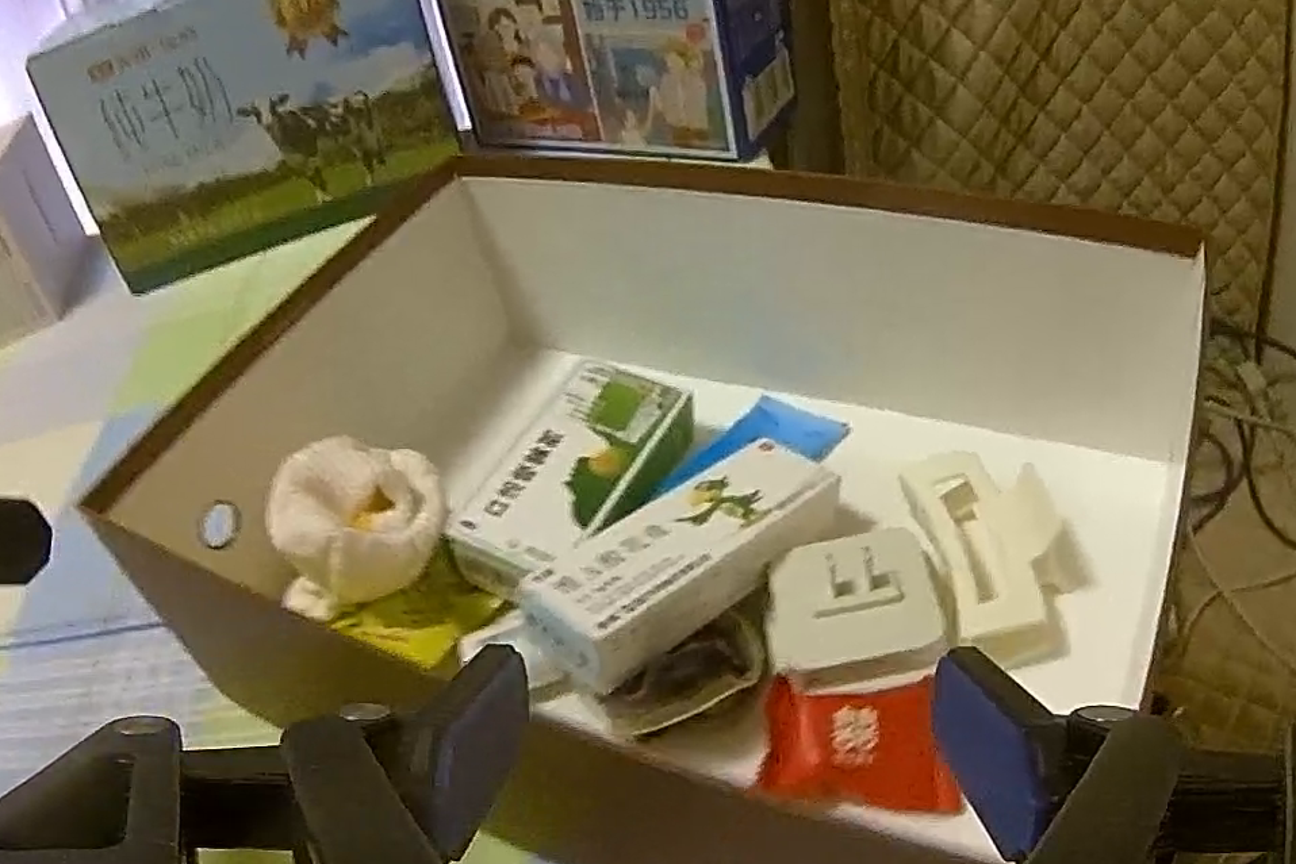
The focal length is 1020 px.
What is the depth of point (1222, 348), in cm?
87.0
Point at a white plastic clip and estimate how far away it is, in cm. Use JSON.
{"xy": [985, 538], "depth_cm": 35.7}
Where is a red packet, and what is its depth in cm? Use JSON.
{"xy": [857, 741], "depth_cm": 30.8}
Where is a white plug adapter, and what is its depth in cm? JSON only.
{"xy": [850, 599], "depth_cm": 34.2}
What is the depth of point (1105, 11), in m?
0.70
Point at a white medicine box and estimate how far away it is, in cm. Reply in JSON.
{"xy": [681, 572], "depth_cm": 33.2}
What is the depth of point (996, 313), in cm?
39.1
